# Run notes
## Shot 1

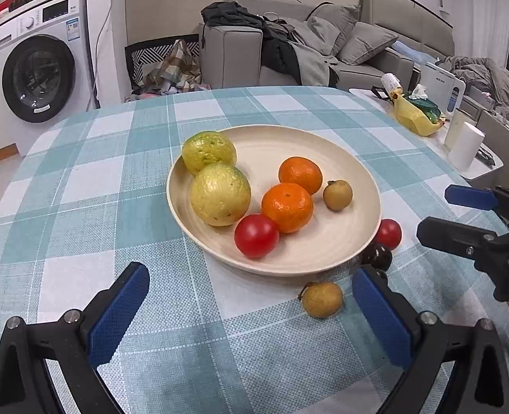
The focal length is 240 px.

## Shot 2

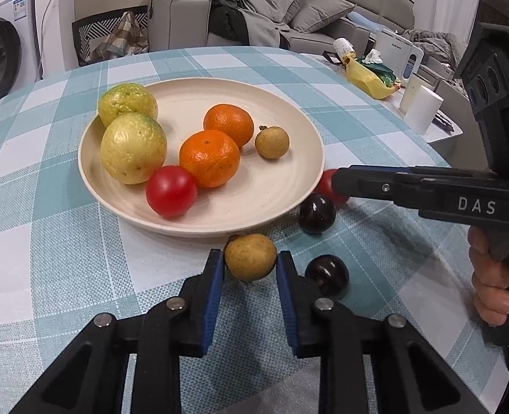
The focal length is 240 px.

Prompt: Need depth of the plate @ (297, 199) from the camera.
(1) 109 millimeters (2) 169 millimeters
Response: 2

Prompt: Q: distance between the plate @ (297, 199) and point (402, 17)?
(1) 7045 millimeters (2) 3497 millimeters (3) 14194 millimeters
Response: 2

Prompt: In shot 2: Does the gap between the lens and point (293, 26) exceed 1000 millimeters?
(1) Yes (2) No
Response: 1

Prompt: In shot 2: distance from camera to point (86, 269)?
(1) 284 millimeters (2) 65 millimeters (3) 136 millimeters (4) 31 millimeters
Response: 3

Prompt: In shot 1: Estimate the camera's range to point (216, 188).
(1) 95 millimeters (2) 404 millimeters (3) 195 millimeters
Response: 3

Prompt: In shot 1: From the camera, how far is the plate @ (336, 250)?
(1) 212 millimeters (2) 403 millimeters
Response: 1

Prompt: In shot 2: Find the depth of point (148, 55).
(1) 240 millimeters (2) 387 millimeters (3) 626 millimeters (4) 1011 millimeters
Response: 2

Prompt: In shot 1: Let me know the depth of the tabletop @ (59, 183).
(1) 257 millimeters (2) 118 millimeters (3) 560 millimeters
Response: 1

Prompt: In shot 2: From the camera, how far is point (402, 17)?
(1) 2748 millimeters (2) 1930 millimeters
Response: 2

